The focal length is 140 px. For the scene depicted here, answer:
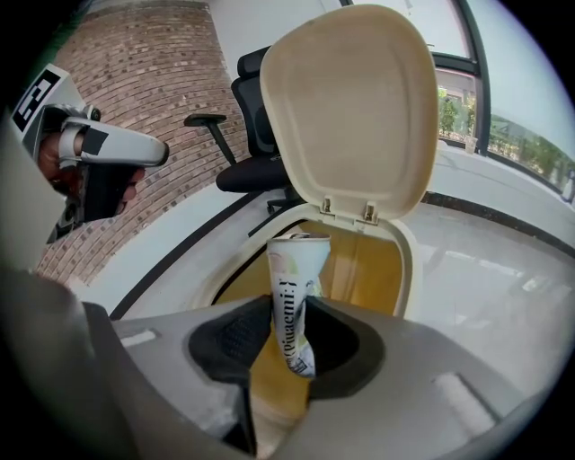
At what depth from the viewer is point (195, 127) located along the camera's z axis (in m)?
0.802

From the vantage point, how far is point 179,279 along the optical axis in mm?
756

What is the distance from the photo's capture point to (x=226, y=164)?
3.701ft

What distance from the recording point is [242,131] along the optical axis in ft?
3.730

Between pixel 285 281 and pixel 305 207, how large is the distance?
0.159m

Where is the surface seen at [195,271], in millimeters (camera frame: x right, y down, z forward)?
(-631, 283, 790)

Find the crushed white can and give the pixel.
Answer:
(292, 265)

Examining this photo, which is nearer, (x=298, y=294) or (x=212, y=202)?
(x=298, y=294)

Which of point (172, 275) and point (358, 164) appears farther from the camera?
point (172, 275)

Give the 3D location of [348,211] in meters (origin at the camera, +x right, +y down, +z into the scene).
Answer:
(0.088, -0.027, 0.187)

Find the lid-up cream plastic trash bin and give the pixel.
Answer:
[411,269]

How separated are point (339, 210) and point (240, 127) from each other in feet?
4.768

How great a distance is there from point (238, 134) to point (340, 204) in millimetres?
1415

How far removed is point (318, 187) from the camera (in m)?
0.203

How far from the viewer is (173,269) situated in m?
0.817

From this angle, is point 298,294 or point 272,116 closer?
point 298,294

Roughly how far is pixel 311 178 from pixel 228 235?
0.966m

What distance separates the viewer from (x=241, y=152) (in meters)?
1.203

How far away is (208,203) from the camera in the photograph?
1.063 m
